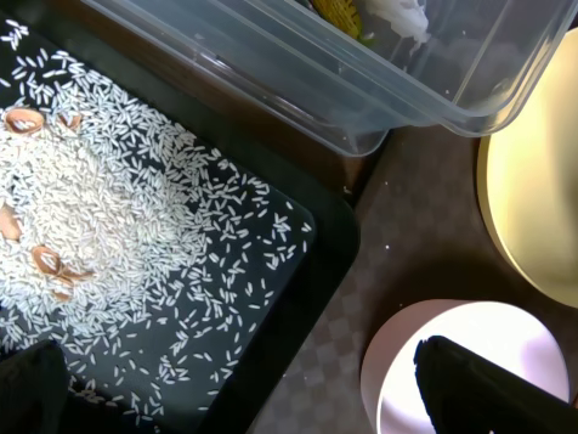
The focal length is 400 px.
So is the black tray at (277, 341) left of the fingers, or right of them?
right

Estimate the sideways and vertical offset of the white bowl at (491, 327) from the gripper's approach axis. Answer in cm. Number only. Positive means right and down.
[14.6, 8.2]

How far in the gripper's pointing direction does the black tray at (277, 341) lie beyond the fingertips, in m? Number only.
0.109

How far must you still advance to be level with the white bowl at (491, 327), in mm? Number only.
105

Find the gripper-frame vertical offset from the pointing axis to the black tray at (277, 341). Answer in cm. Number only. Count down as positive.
9.6

